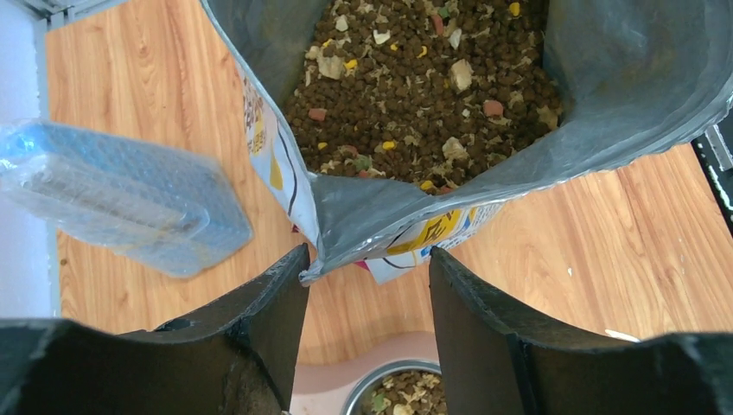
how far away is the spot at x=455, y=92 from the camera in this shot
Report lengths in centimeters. 26.1 centimeters
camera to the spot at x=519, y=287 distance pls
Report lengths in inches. 13.9 inches
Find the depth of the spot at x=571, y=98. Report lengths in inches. 9.0 inches
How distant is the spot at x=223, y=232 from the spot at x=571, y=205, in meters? 0.340 meters
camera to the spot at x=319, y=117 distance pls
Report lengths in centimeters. 29.5 centimeters
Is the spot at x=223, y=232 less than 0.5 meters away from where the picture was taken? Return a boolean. True
